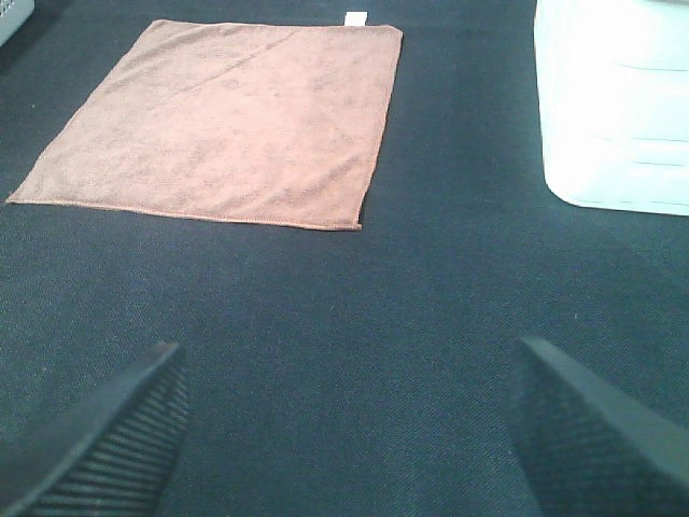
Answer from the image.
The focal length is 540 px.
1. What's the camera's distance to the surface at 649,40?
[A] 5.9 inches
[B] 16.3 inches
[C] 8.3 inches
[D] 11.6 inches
D
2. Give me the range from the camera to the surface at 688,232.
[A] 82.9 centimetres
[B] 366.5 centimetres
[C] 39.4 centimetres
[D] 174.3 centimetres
C
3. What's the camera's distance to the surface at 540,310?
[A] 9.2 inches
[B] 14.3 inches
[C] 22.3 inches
B
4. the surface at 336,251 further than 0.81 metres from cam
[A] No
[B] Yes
A
